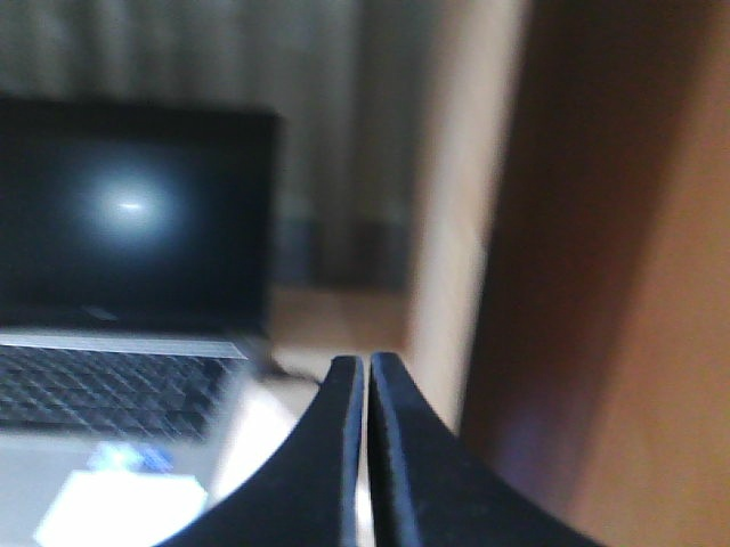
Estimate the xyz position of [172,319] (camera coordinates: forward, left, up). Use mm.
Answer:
(530, 180, -59)

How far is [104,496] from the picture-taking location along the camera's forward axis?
0.354 m

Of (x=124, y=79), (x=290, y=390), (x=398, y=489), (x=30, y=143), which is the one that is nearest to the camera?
(x=398, y=489)

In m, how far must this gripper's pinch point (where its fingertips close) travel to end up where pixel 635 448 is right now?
0.295

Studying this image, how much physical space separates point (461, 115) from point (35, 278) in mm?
443

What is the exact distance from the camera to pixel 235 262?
20.90 inches

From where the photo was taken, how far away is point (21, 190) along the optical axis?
0.526 m

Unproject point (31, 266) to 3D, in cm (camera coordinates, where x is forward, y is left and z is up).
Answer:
(52.9, 31.0, -0.9)

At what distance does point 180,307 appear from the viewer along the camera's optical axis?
0.530m

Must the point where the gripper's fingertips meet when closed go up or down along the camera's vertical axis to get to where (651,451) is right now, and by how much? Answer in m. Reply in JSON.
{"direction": "down", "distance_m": 0.088}

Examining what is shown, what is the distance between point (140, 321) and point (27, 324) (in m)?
0.099

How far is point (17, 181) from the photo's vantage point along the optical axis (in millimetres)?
525

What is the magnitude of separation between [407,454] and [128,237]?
19.89 inches

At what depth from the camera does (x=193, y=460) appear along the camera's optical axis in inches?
14.96

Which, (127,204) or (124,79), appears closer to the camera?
(127,204)

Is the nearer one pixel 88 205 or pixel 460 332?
pixel 460 332

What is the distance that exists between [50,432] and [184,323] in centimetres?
15.2

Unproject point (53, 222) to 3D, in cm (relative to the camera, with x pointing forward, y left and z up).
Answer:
(52.7, 28.9, 3.1)

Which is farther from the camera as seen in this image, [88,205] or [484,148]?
[88,205]

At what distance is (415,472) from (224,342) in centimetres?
45.2

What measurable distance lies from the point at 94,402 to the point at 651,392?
39.3 centimetres

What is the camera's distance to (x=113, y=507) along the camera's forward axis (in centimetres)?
34.7

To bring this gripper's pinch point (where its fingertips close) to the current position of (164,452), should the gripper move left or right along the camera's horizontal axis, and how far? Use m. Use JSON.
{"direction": "left", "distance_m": 0.136}

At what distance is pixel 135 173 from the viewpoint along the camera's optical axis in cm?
52.5

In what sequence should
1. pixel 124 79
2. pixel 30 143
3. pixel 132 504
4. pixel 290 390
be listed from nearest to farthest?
pixel 132 504 → pixel 290 390 → pixel 30 143 → pixel 124 79

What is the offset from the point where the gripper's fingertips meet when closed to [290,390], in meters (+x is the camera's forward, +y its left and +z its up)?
(0.346, 0.062, -0.081)

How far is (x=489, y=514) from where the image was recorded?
64 mm
